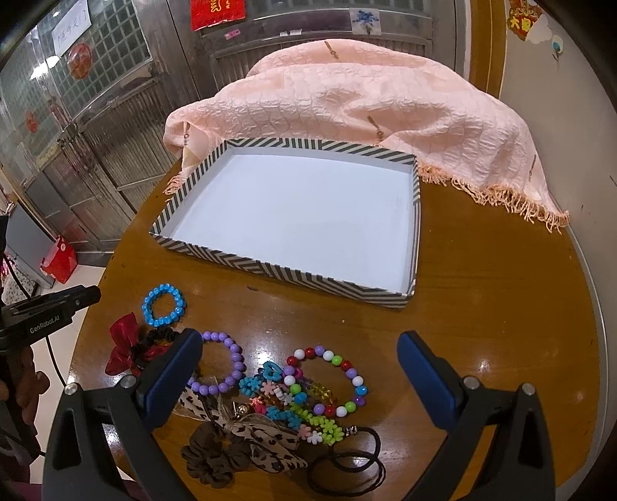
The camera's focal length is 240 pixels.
the pink fringed shawl at 366,100 depth value (inches): 12.7
distance camera to the striped tray at 216,258 (inches): 10.2
the surface at 150,248-the round wooden table at 482,278 closer to camera: round wooden table at 482,278
